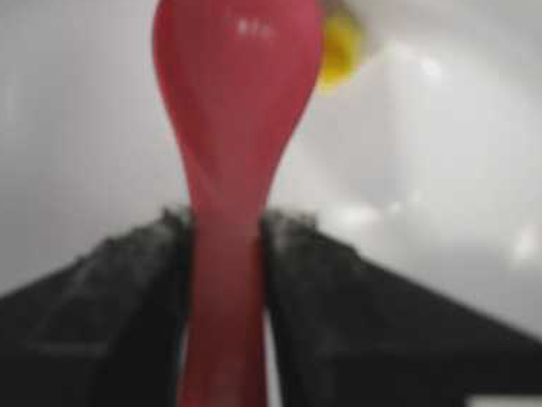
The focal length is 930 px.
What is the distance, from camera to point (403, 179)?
0.238m

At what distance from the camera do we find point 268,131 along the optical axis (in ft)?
0.594

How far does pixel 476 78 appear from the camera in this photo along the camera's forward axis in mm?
222

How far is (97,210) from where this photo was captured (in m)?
0.242

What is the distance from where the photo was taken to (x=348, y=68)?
23.6 cm

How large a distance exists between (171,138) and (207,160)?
7.2 centimetres

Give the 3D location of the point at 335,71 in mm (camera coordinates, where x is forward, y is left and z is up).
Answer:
(235, -16, 33)

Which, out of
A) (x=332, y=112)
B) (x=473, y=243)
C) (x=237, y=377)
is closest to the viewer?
(x=237, y=377)

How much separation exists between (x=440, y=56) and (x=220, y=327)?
104 millimetres

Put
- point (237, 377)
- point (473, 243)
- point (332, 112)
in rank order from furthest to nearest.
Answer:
1. point (332, 112)
2. point (473, 243)
3. point (237, 377)

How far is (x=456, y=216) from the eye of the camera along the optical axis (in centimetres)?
22.5

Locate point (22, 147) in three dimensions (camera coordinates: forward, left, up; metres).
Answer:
(0.229, 0.061, 0.014)

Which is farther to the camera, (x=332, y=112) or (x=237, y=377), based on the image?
(x=332, y=112)

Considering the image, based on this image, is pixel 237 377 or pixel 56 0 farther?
pixel 56 0

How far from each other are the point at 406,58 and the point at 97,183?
0.085 metres

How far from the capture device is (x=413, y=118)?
0.236m

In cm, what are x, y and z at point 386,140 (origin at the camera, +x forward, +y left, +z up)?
(24.0, -2.9, 1.6)

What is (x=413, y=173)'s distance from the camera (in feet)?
0.775

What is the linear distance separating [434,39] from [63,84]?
9.2cm

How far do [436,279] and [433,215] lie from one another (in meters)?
0.017

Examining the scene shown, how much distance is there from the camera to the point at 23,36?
22.0 centimetres
